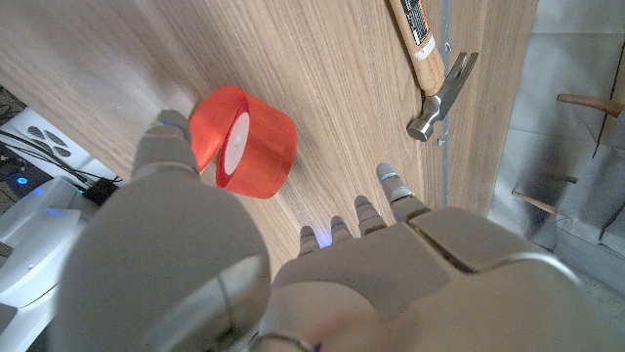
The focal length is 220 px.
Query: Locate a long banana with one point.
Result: Not found.
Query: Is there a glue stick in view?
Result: Nope.
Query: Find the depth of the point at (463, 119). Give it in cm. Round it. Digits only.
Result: 46
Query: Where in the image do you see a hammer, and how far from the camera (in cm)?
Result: (429, 59), 30 cm
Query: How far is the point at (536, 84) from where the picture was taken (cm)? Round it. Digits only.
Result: 51
